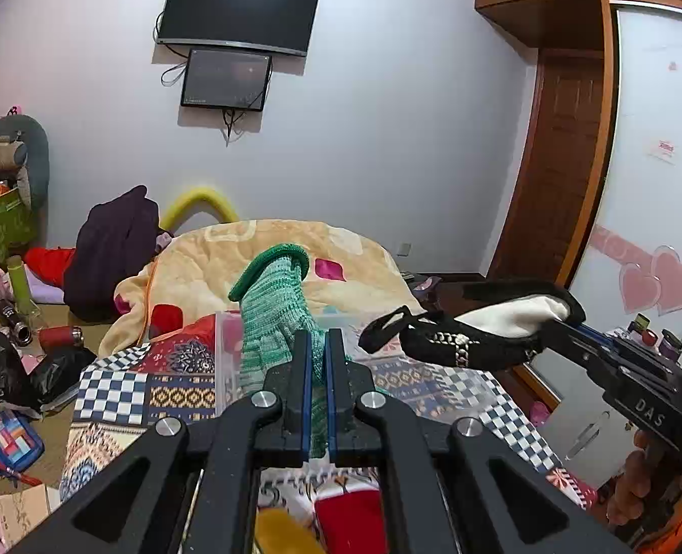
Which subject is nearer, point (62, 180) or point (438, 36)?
point (62, 180)

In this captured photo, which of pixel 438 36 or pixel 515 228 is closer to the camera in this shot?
pixel 438 36

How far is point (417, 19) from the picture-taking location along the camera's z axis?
1311 millimetres

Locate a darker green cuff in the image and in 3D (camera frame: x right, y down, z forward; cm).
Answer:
[254,272], at (-4.9, -0.2, 17.0)

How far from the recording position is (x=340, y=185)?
1678mm

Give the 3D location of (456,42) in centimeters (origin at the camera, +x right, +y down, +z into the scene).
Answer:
(77.2, -147.3, 145.3)

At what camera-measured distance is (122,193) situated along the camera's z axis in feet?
4.067

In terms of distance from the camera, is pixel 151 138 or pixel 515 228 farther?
pixel 515 228

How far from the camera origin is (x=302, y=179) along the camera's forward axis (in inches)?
62.35

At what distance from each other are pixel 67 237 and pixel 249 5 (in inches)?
60.15

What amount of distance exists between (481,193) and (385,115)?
3.281 ft

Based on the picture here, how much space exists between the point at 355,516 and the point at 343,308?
504 millimetres

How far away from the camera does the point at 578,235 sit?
1084mm

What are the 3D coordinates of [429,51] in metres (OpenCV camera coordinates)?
(0.560, -1.332, 1.440)

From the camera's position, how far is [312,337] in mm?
121

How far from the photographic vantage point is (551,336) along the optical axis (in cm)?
16.1

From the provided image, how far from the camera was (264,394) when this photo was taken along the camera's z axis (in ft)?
0.265

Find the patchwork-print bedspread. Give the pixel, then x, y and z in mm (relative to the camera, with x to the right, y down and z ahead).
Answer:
[117,388], at (-239, 127, 256)

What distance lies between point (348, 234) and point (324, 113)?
0.847m
